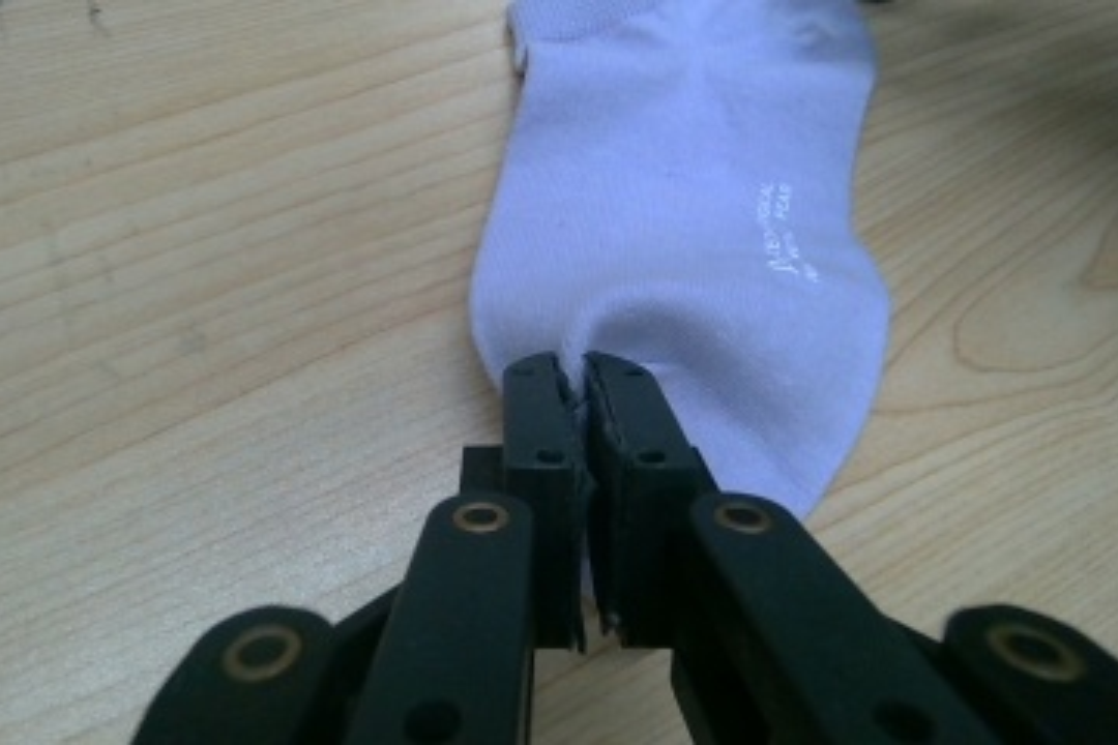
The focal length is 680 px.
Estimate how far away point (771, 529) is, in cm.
6.8
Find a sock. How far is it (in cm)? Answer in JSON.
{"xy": [675, 256], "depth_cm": 13.0}
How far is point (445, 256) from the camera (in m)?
0.146
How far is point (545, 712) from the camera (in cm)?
10.9
